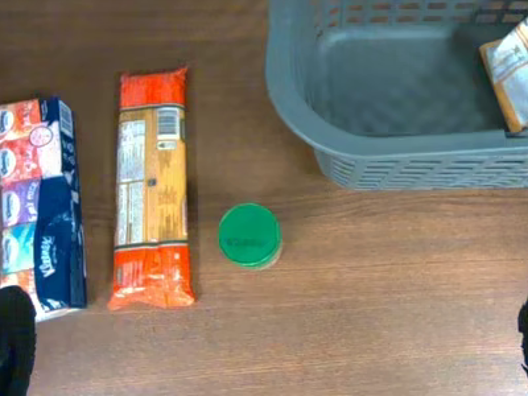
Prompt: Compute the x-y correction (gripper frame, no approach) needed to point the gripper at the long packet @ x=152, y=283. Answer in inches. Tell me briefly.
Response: Go 6.8 in to the left and 10.6 in down.

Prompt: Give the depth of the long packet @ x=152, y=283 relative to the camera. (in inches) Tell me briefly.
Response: Roughly 19.2 in from the viewpoint.

